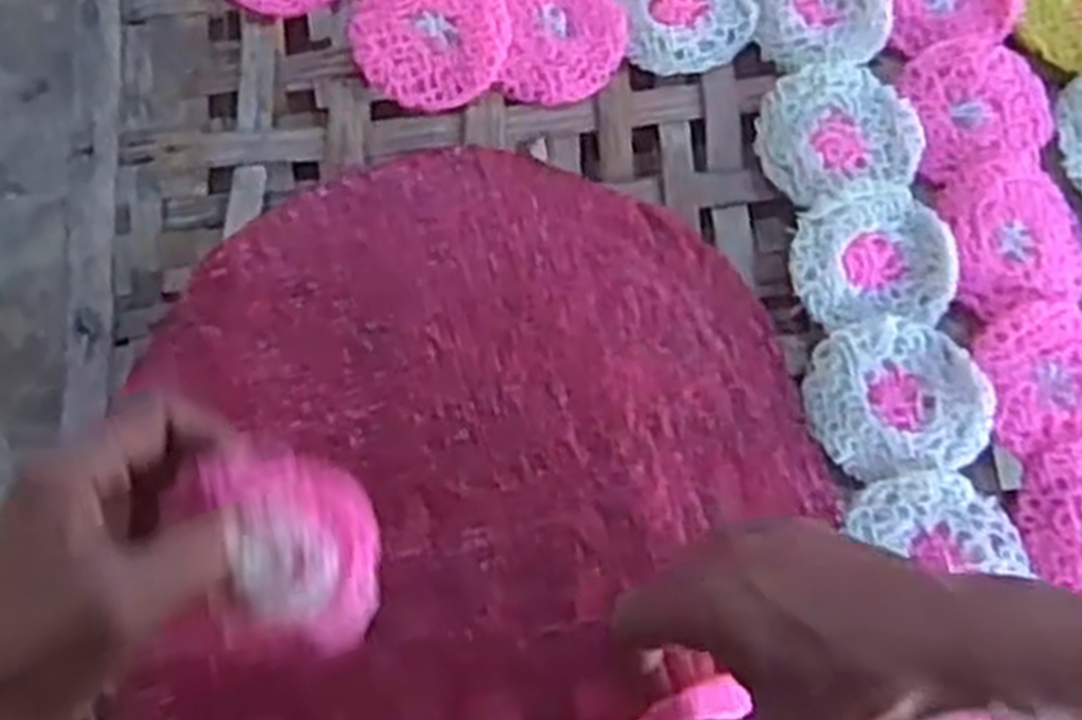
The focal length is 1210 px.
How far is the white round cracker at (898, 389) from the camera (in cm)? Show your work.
Edges: (803, 399), (995, 399)
Physical size ≈ 8.7 cm
Apparent size = 995 - 803 = 192 px
Distance from the camera = focal length * physical size / apparent size = 1210 * 8.7 / 192 = 54.8 cm
